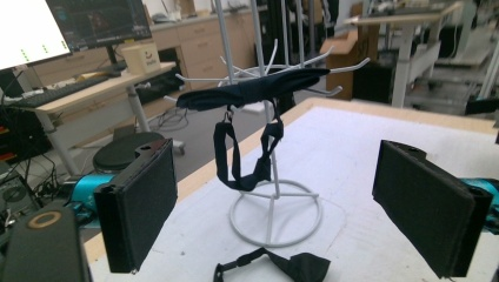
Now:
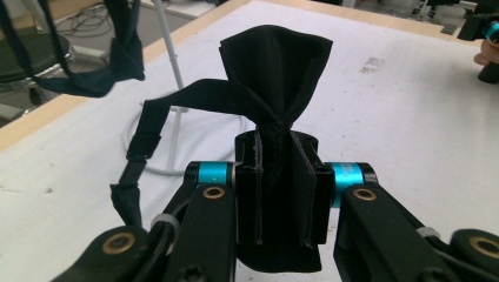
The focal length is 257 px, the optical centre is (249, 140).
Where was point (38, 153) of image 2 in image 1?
[172, 225]
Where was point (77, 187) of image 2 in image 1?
[201, 252]
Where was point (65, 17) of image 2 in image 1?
[154, 116]
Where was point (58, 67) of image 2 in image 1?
hidden
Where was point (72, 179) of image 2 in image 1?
[197, 246]
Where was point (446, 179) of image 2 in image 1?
out of view
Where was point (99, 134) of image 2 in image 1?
[212, 213]
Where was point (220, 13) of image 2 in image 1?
[289, 118]
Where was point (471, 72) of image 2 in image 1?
out of view
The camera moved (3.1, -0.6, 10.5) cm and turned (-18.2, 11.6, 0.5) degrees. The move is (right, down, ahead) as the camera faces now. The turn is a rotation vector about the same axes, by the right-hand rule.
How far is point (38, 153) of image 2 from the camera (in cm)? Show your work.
Same point in image 1: (172, 225)
Lens distortion: small
With the camera's turn undone = (172, 225) rotated by (18.2, -11.6, -0.5) degrees = (117, 144)
Parallax in x = 117 − 38 = 79 px
Pixels from centre = 117 − 249 = -132 px
Depth = (focal length × move right − pixels from centre × move ahead) ÷ parallax = (257 × 3.1 − (-132) × 10.5) ÷ 79 = (796.7 − (-1386)) ÷ 79 = 2182.7 ÷ 79 = 27.6 cm
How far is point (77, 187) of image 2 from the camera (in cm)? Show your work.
Same point in image 1: (201, 252)
Lens distortion: small
With the camera's turn undone = (201, 252) rotated by (18.2, -11.6, -0.5) degrees = (151, 168)
Parallax in x = 151 − 77 = 74 px
Pixels from centre = 151 − 249 = -98 px
Depth = (focal length × move right − pixels from centre × move ahead) ÷ parallax = (257 × 3.1 − (-98) × 10.5) ÷ 74 = (796.7 − (-1029)) ÷ 74 = 1825.7 ÷ 74 = 24.7 cm
